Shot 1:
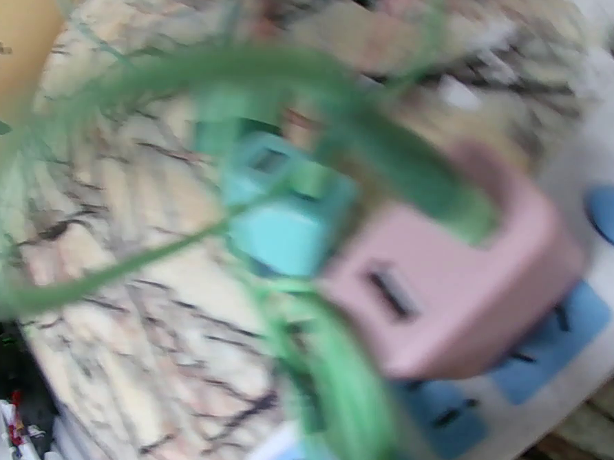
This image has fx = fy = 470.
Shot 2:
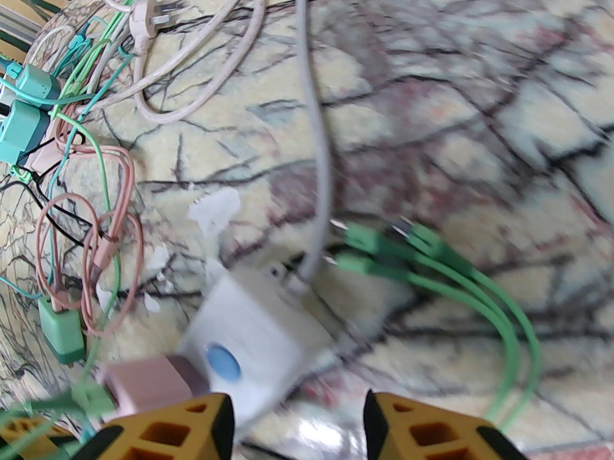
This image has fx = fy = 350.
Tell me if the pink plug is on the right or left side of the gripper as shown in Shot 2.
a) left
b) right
a) left
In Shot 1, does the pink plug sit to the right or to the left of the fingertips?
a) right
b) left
a) right
